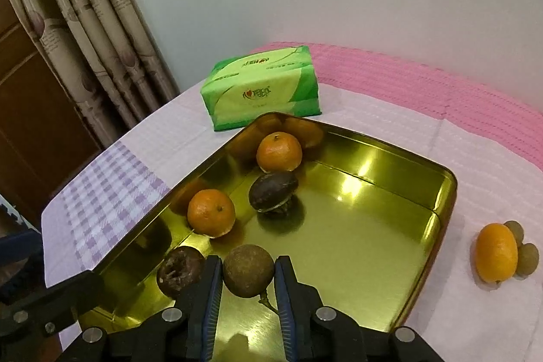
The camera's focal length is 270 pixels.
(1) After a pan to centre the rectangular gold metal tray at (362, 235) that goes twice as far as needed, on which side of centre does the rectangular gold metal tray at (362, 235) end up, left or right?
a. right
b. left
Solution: b. left
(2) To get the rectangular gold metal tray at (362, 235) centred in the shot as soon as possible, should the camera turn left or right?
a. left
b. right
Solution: b. right
